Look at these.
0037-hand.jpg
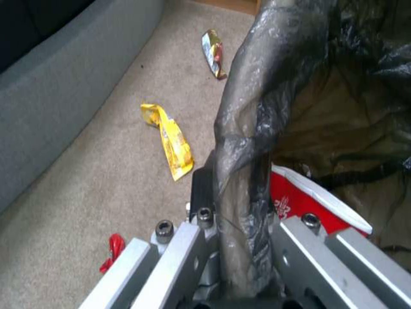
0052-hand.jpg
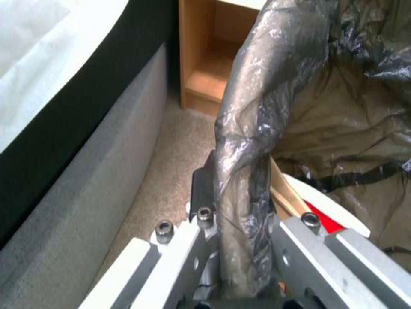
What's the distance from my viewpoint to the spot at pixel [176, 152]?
It's 583 millimetres away.

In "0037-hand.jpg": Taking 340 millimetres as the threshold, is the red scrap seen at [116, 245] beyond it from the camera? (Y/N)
Y

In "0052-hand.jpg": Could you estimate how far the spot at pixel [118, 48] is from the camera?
Its depth is about 345 millimetres.

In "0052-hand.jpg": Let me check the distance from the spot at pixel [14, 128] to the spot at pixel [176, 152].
Best guess: 427 millimetres.

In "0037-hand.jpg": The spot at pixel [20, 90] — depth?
Looks like 384 millimetres.

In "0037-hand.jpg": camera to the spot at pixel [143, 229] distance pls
Its depth is about 454 millimetres.

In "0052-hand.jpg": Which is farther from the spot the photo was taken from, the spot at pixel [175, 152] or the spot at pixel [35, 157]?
The more distant is the spot at pixel [175, 152].

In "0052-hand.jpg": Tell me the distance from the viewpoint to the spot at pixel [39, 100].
It's 171 millimetres away.

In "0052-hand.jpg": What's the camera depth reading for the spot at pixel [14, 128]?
The depth is 161 millimetres.

